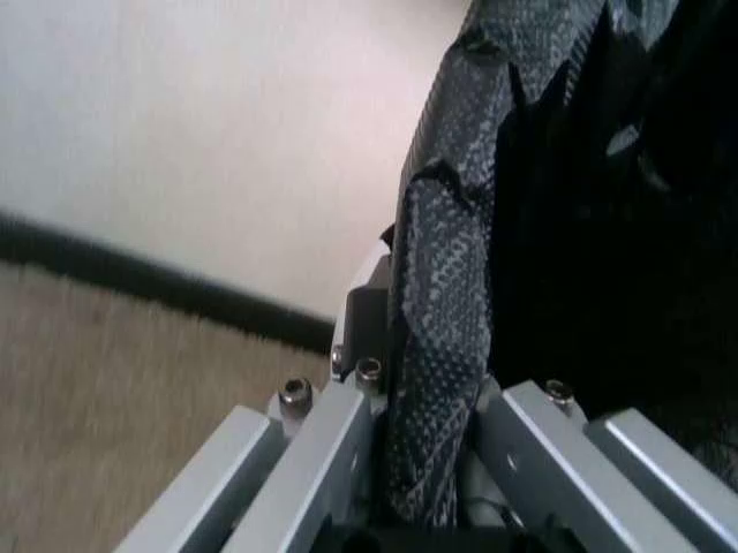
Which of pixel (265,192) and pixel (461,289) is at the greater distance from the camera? Pixel (265,192).
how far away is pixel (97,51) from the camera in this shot ~12.4 inches.
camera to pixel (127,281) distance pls ~16.9 inches.
